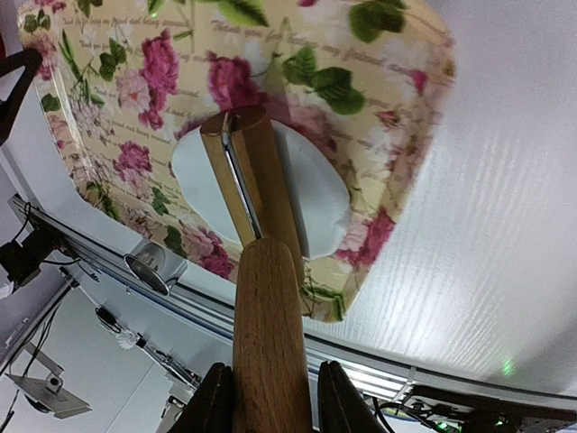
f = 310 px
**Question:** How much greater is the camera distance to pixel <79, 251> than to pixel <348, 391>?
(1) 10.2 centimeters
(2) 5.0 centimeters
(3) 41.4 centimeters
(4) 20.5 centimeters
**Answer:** 3

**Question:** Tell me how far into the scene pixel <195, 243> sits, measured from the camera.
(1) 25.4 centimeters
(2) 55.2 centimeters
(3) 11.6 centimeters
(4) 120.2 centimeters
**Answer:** 1

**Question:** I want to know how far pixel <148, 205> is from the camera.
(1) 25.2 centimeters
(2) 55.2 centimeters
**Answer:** 1

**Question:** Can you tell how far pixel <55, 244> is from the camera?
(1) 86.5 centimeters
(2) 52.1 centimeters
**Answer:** 2

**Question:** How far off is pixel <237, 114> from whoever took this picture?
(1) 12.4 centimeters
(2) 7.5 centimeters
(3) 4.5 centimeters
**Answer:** 1

